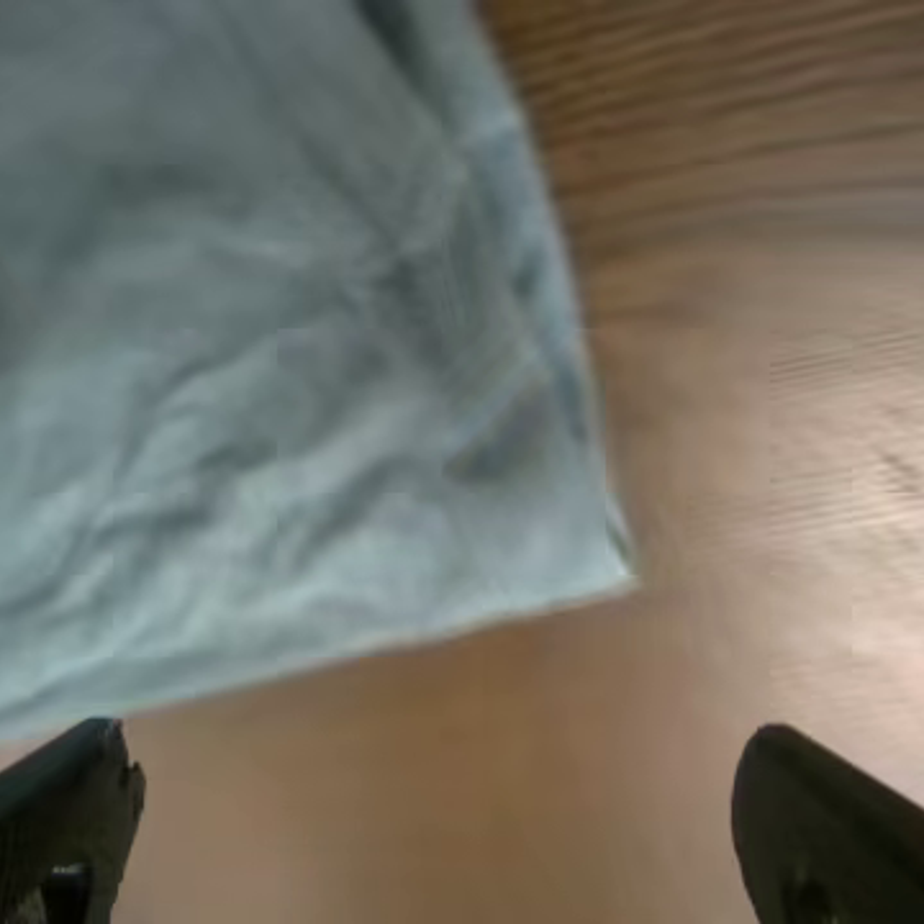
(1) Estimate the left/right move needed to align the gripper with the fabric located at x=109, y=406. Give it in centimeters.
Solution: 5.0 cm to the left, approximately.
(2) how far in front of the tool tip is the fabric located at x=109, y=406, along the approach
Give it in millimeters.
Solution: That'd be 48 mm.
